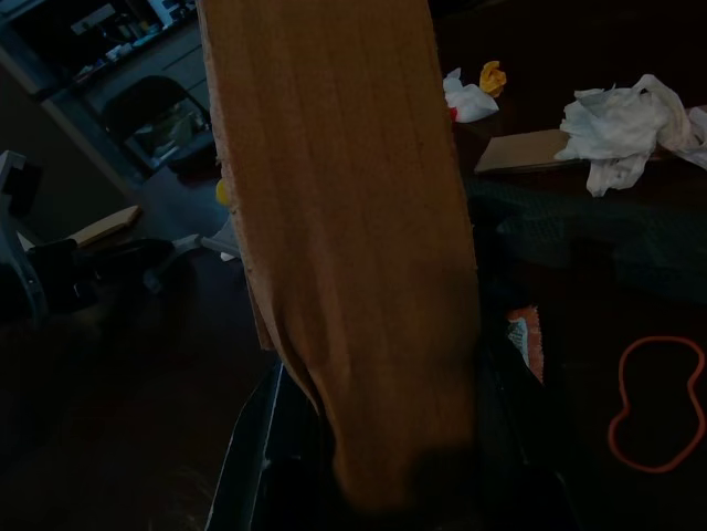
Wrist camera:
Depth comparison between the spot at pixel (210, 69) and the spot at pixel (139, 321): which is farther? Answer: The spot at pixel (139, 321) is the farther one.
the depth at the spot at pixel (515, 220), in m? Answer: Roughly 0.218 meters from the viewpoint.
Quick one: depth of the cardboard strip at (344, 220), in m? Answer: Somewhere near 0.071 meters.
How far from the spot at pixel (692, 339) is the cardboard strip at (344, 220), in m? Answer: I'd say 0.152 meters.
In this picture, how far from the camera is the spot at pixel (703, 279), in m? Answer: 0.158 meters, roughly.
